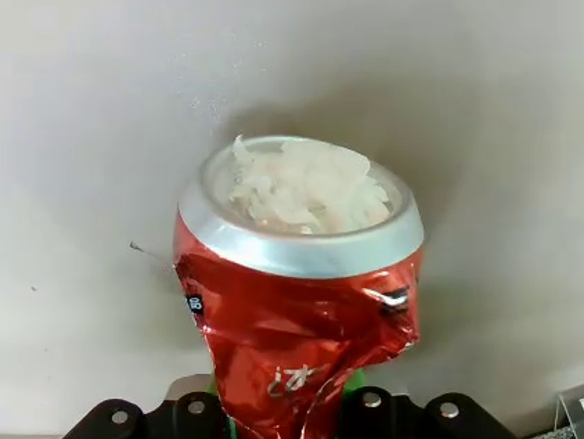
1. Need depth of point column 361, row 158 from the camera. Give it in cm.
~11.2 centimetres
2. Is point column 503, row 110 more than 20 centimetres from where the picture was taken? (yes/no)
no
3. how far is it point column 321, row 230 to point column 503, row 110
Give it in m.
~0.068 metres
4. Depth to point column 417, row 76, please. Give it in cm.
~12.1 centimetres
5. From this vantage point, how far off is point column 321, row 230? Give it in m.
~0.094 metres
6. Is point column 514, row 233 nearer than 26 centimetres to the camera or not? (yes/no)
yes
